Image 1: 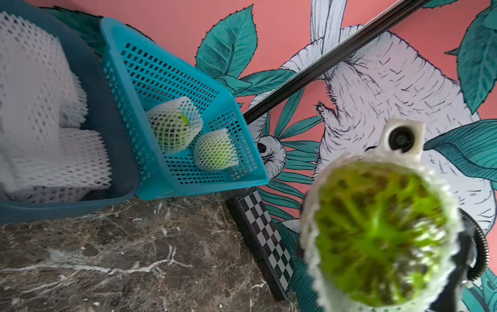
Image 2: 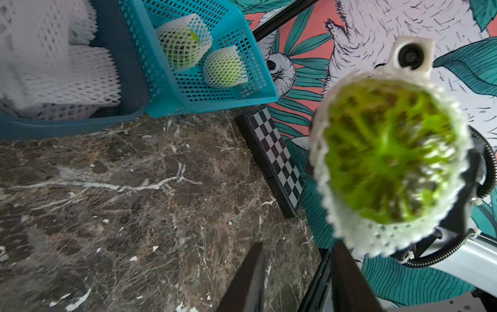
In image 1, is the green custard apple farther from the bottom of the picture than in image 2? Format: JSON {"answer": "no"}
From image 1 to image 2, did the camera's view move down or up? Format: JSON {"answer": "down"}
